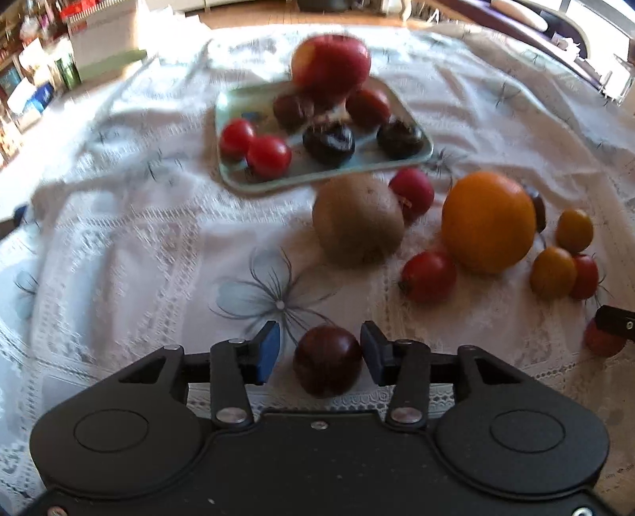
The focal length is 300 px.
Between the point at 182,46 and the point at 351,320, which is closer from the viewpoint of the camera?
the point at 351,320

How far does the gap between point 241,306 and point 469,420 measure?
0.137 m

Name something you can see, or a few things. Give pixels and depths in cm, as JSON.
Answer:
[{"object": "round glossy dark-red fruit", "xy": [328, 361], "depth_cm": 12.6}]

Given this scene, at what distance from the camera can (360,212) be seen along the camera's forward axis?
0.562 ft

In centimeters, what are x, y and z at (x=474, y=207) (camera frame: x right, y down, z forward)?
(9.2, -3.1, 15.8)

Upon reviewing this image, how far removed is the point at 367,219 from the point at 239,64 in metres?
0.310

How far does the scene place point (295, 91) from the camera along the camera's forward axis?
0.234 m

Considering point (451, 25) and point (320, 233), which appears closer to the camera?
point (320, 233)

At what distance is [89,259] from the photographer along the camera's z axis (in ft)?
0.599

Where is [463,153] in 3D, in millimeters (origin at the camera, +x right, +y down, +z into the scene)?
(131, -97, 237)

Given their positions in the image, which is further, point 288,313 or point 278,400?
point 288,313

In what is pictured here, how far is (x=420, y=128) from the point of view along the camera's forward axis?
0.250 metres

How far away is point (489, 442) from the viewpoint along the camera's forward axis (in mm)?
45

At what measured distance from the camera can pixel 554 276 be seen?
15.5 centimetres

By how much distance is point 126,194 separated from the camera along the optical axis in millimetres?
209

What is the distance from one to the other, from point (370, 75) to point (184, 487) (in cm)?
36.5

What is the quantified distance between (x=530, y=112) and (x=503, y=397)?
14.05 inches

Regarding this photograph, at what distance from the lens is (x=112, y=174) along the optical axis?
0.220 meters
